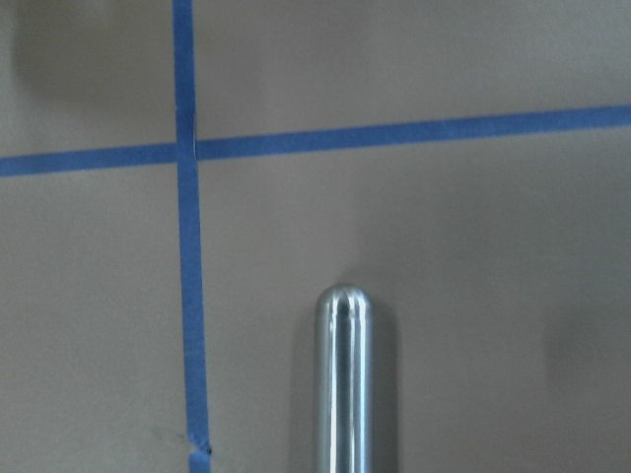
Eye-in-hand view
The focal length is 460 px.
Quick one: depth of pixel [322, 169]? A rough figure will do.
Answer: Pixel [322, 169] sits about 206 mm away.
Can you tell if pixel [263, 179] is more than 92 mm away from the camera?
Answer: yes
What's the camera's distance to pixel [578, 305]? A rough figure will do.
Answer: Around 192 mm.
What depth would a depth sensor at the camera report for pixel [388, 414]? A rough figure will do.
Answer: That's 195 mm.
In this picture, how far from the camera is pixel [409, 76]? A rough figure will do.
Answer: 206 mm, roughly.
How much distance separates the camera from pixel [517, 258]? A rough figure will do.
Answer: Maybe 196 mm.
